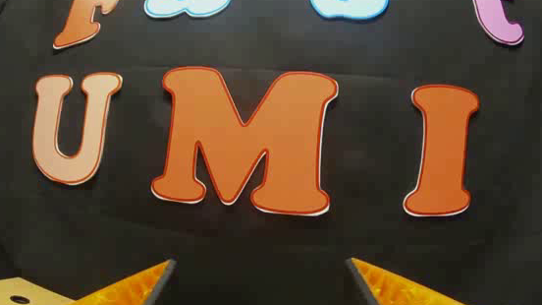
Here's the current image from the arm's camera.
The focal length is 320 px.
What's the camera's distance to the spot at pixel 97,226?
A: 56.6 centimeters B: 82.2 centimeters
A: 56.6 centimeters
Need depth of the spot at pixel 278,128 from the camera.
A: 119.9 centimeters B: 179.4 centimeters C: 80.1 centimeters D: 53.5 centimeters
D: 53.5 centimeters
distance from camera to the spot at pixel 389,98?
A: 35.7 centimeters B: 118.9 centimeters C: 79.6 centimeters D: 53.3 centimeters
D: 53.3 centimeters
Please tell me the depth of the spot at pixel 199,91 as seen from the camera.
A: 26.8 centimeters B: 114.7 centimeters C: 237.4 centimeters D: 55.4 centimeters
D: 55.4 centimeters
